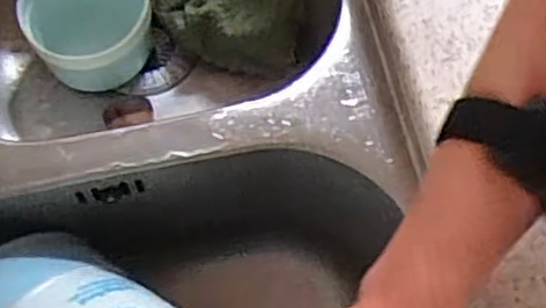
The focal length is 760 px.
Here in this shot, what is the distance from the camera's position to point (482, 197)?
1.107 ft

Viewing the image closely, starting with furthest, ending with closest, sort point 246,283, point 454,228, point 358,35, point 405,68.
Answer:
point 246,283
point 358,35
point 405,68
point 454,228

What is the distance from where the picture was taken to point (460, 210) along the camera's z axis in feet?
1.117

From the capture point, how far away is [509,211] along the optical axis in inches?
13.34

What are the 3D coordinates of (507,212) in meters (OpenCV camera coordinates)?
(0.102, 0.026, 0.339)

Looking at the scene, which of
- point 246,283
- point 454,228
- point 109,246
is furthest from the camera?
point 246,283

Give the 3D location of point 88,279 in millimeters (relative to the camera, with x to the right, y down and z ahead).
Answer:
(-116, 79, 467)

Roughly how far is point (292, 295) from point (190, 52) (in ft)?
0.743

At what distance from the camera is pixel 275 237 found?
2.011 feet

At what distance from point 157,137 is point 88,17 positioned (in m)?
0.202

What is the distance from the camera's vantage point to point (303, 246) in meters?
0.612

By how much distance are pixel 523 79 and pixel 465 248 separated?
3.25 inches

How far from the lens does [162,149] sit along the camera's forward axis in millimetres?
467

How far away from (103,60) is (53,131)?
76 millimetres

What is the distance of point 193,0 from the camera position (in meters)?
0.651

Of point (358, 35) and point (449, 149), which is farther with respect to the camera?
point (358, 35)

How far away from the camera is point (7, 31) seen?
2.271 ft

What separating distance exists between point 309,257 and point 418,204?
258 mm

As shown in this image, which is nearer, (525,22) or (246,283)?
(525,22)

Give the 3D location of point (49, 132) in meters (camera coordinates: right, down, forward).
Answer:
(-0.188, -0.018, 0.625)

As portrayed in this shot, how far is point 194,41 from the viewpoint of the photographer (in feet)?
2.074

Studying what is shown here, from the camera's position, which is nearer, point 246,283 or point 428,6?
point 428,6

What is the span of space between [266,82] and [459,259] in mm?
349
